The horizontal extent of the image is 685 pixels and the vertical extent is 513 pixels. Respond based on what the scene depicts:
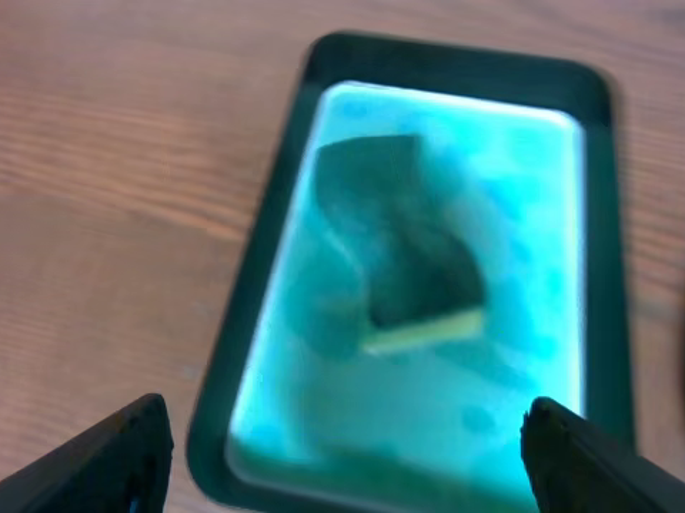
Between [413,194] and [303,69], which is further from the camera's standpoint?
[303,69]

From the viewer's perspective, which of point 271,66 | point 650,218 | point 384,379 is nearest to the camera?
point 384,379

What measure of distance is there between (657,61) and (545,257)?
19.0 centimetres

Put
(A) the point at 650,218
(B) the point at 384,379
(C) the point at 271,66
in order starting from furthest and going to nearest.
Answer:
1. (C) the point at 271,66
2. (A) the point at 650,218
3. (B) the point at 384,379

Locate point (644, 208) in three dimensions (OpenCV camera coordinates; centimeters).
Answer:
(18.5, -2.9, 28.0)

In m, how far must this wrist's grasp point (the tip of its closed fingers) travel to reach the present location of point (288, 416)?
0.15

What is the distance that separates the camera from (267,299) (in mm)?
256

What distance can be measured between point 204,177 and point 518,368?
8.50 inches

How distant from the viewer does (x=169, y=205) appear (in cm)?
28.6

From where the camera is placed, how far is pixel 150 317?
0.842 ft

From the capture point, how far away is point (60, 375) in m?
0.24

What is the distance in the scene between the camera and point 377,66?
0.979ft

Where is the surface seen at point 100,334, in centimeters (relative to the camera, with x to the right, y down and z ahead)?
(-13.2, 4.3, 25.3)

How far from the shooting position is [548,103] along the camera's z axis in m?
0.30

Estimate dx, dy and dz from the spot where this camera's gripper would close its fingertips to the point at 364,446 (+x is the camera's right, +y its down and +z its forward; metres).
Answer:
(0.011, 0.059, 0.131)

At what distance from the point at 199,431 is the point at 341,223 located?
12.7 centimetres

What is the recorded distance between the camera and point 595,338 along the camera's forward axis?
0.802ft

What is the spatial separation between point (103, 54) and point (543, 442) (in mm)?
379

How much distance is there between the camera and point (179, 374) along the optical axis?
0.24 meters

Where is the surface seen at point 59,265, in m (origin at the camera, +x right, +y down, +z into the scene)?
(-0.165, 0.005, 0.270)

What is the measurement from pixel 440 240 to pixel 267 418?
0.411 ft

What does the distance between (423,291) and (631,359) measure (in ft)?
0.40

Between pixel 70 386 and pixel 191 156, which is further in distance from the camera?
pixel 191 156

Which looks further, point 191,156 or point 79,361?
point 191,156

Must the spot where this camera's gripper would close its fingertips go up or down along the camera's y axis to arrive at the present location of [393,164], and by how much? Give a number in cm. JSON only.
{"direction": "up", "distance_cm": 8.5}

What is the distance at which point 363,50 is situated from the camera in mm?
291

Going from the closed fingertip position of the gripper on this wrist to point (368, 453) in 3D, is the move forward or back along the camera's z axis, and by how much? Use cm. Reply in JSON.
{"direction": "forward", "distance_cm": 12.9}
